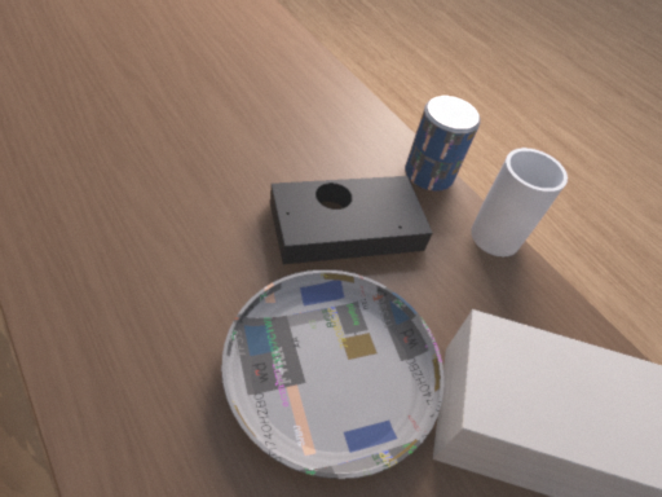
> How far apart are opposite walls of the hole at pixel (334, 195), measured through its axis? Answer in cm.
4.7
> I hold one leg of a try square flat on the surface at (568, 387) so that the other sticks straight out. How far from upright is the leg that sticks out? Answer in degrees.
0
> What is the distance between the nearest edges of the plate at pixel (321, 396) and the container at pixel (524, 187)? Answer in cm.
16.0
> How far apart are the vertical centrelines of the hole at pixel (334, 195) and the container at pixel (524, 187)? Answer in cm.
22.3
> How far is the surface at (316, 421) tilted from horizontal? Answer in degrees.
0
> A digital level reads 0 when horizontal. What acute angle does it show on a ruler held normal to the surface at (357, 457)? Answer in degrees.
66
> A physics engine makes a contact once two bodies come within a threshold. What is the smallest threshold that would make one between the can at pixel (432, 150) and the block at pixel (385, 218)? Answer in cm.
2.8
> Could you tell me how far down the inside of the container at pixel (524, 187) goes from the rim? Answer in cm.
11.7
